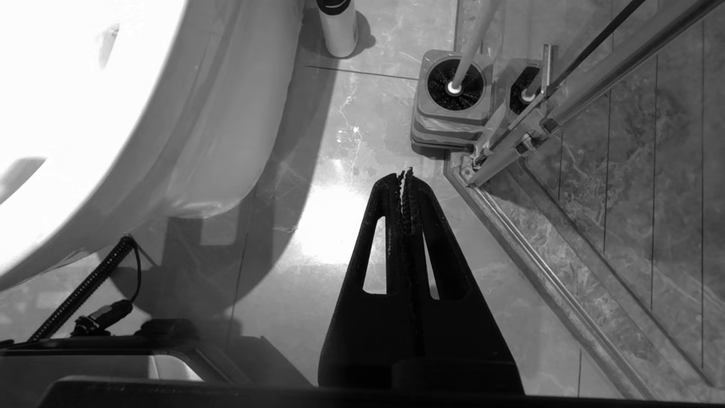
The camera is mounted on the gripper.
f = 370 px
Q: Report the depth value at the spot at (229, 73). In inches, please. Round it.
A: Its depth is about 17 in.
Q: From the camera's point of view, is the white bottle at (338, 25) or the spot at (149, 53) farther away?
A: The white bottle at (338, 25) is more distant.
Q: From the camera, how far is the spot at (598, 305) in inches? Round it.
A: It's 23 in away.
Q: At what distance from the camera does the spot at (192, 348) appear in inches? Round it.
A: It's 17 in away.
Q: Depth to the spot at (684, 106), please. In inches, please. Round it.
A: Depth: 26 in.
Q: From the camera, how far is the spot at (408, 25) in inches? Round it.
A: It's 28 in away.
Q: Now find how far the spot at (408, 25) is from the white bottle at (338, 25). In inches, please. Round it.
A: I get 7 in.
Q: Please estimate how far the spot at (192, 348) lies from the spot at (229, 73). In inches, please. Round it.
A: That's roughly 13 in.
